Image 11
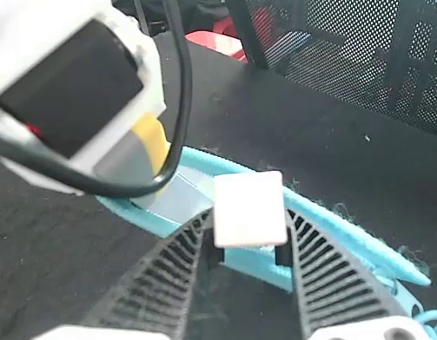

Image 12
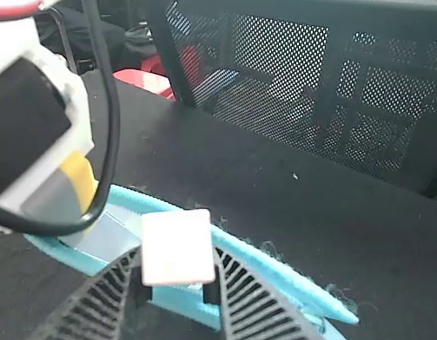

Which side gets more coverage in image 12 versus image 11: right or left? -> right
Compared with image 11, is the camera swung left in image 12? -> no
